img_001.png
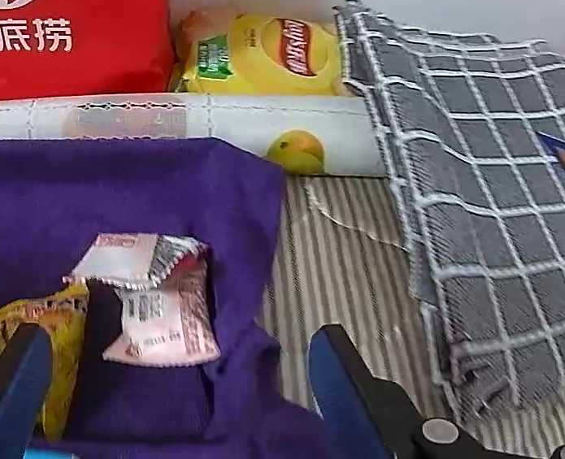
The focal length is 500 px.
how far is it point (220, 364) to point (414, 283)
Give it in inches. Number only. 5.0
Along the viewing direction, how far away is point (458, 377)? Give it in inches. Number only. 9.6
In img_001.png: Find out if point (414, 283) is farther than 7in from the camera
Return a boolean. true
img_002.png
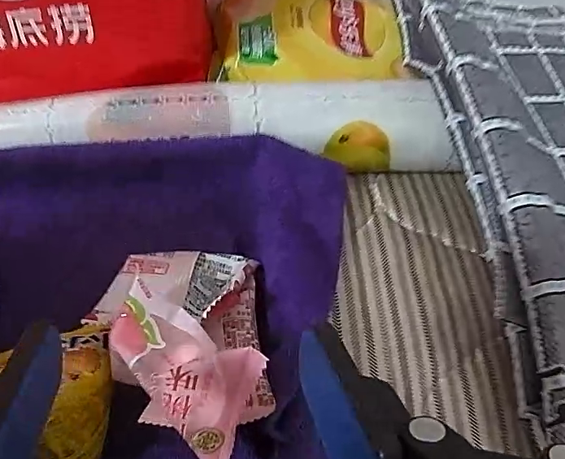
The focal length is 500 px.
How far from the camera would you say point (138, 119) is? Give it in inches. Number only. 10.8
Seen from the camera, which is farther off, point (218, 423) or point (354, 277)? point (354, 277)
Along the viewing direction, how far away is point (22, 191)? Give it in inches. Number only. 10.8
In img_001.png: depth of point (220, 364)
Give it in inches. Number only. 8.6
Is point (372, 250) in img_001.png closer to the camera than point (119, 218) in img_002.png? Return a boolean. false
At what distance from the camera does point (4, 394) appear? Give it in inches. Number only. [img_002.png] 3.1
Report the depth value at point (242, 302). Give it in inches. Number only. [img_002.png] 7.8
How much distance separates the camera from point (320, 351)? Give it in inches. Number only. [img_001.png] 4.3
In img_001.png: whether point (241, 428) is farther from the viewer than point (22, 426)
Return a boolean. true
